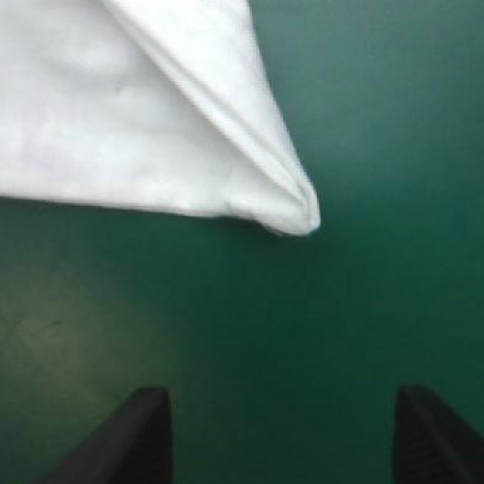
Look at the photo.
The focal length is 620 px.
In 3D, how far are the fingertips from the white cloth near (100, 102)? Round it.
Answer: roughly 4 inches
